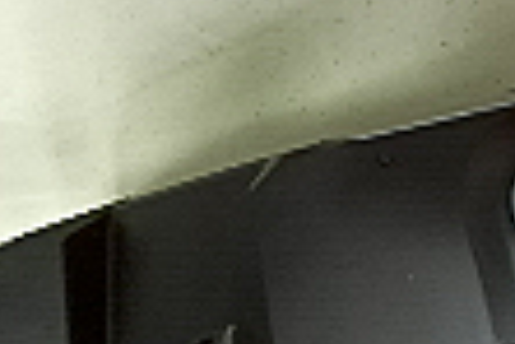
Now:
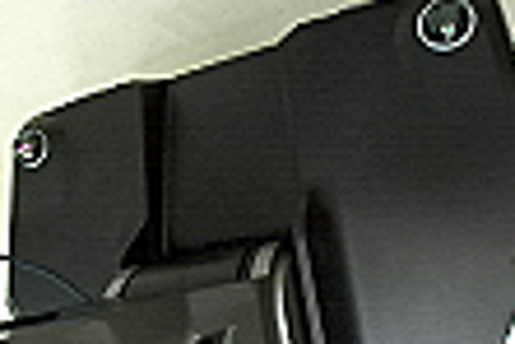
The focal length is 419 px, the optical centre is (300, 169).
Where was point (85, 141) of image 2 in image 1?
[0, 318]
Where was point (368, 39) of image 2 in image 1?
[408, 214]
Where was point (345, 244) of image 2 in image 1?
out of view
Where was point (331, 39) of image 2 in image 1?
[336, 207]
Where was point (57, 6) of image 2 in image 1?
[24, 60]
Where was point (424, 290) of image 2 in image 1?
out of view
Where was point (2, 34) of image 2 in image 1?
out of view
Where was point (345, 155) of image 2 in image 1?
out of view
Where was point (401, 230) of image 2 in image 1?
out of view
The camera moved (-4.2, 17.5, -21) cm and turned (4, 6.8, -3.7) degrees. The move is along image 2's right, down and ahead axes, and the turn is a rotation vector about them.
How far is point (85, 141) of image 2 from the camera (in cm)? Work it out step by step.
Same point in image 1: (0, 318)
Lens distortion: small
With the camera's turn undone = (0, 318) rotated by (-4, -6.8, 3.7) degrees = (-105, 345)
Parallax in y = 345 - 141 = 204 px
Pixels from centre = 345 - 169 = 176 px
Depth = (focal length · move down - pixels from centre · move ahead) / parallax = (419 · 17.5 - 176 · (-21)) / 204 = (7332.5 - (-3696)) / 204 = 11028.5 / 204 = 54.1 cm
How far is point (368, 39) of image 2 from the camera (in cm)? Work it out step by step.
Same point in image 1: (408, 214)
Lens distortion: small
With the camera's turn undone = (408, 214) rotated by (-4, -6.8, 3.7) degrees = (353, 248)
Parallax in y = 248 - 39 = 209 px
Pixels from centre = 248 - 169 = 79 px
Depth = (focal length · move down - pixels from centre · move ahead) / parallax = (419 · 17.5 - 79 · (-21)) / 209 = (7332.5 - (-1659)) / 209 = 8991.5 / 209 = 43.0 cm
